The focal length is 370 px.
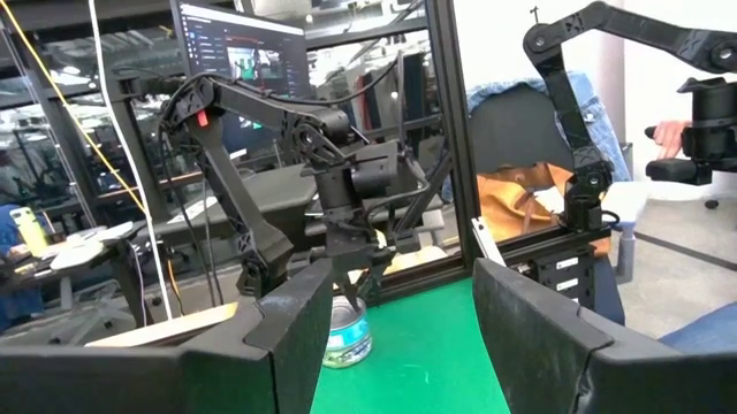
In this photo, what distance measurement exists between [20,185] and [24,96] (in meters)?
0.719

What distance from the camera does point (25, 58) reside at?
8.225 feet

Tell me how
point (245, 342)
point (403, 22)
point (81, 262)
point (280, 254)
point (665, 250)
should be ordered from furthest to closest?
point (403, 22)
point (665, 250)
point (81, 262)
point (280, 254)
point (245, 342)

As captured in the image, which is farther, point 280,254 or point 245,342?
point 280,254

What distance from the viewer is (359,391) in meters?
0.463

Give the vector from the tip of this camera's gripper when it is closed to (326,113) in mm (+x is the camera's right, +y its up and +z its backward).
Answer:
(-68, 144, -370)

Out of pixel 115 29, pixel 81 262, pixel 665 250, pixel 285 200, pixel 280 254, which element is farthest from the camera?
pixel 115 29

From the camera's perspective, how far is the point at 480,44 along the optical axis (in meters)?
2.644

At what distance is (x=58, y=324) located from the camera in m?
2.400

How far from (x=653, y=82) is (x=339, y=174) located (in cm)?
297.7

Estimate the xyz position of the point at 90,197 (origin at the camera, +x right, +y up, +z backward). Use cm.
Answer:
(-218.4, 10.5, -286.7)

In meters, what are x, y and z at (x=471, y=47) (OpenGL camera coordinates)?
(0.712, 1.165, -2.652)

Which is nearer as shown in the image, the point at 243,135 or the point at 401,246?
the point at 401,246

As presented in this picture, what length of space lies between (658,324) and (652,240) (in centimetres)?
84.6

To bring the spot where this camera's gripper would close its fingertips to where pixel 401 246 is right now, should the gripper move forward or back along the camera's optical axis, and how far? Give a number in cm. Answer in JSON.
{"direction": "forward", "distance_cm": 39.6}

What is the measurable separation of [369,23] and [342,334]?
133.55 inches

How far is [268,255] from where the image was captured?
575mm

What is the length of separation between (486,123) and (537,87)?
7.58 inches

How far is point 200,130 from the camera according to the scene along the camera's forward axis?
0.569 m

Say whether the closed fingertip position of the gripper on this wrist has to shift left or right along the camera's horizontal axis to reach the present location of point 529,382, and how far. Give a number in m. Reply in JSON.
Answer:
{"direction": "right", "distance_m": 0.022}

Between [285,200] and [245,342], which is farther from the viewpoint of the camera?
[285,200]

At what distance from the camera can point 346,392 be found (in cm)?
46.6

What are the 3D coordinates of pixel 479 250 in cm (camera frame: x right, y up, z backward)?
(18.7, -6.9, -64.7)

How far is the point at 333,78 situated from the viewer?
3.410 metres

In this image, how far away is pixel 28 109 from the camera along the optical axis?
9.031 ft

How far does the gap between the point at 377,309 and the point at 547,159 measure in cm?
92.9

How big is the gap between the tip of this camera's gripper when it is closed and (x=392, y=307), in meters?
0.535
